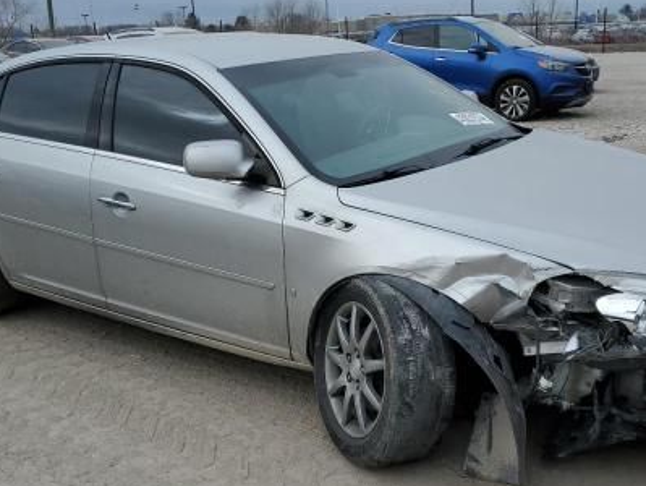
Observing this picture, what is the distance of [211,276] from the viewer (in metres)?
3.86

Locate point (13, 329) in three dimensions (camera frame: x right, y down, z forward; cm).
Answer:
(-174, 49, 509)

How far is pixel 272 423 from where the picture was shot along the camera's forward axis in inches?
152

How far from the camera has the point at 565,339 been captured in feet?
9.95

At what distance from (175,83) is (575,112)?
11103mm

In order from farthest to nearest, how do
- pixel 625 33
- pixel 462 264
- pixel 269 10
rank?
1. pixel 269 10
2. pixel 625 33
3. pixel 462 264

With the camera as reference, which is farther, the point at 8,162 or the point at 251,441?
the point at 8,162

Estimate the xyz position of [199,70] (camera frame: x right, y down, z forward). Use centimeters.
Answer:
(-56, -78, 409)

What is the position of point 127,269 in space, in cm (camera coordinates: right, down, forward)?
(-92, 13, 421)

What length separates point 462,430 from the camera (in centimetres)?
370

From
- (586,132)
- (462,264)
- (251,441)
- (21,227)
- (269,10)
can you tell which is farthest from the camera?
(269,10)

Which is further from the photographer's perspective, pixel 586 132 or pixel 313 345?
pixel 586 132

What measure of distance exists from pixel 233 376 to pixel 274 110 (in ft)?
4.34

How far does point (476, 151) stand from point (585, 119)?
32.0 feet

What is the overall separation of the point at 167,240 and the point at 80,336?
1.31m

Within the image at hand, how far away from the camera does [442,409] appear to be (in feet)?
10.5

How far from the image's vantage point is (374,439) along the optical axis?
3299mm

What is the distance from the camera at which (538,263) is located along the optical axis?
9.96 ft

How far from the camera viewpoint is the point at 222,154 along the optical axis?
3605mm

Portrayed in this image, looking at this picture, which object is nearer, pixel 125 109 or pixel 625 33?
pixel 125 109

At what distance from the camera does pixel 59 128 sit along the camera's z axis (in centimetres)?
460

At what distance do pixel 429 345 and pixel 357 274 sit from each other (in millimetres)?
402

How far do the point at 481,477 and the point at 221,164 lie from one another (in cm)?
158
